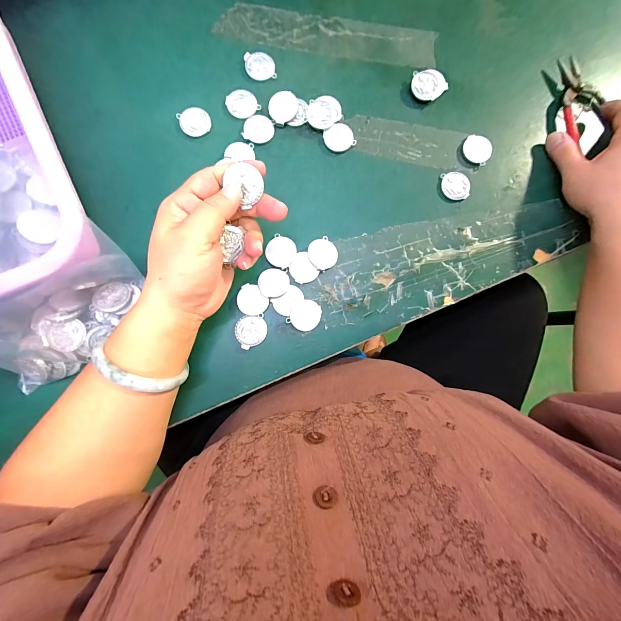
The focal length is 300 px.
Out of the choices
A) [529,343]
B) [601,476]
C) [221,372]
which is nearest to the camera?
[601,476]

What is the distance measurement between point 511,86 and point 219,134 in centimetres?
31.8

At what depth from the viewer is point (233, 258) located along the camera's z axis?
239 mm

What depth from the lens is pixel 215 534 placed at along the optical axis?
0.511ft

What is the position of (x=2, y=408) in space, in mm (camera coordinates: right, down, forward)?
(-269, 86, 260)

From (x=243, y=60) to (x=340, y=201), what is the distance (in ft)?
0.577

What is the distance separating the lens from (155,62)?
0.981 feet

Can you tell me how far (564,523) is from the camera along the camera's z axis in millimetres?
148

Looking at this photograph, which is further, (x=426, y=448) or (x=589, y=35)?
(x=589, y=35)

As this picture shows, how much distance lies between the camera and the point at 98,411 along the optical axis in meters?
0.202

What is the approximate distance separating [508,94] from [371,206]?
199mm

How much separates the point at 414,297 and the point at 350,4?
324 millimetres

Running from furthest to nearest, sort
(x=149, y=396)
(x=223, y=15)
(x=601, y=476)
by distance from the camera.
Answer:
(x=223, y=15) → (x=149, y=396) → (x=601, y=476)

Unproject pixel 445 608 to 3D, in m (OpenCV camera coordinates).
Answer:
(0.060, 0.132, 0.132)

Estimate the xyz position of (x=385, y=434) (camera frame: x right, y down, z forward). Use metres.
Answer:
(0.051, 0.084, 0.201)

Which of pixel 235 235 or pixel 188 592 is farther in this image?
pixel 235 235

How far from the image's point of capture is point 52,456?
7.78 inches

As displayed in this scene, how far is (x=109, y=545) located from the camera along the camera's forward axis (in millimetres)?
195

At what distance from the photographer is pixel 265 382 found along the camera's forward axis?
0.280 metres

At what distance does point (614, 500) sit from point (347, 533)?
5.58 inches

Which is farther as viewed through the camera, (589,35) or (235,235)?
(589,35)

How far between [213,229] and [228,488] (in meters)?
0.164

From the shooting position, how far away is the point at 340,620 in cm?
12.6
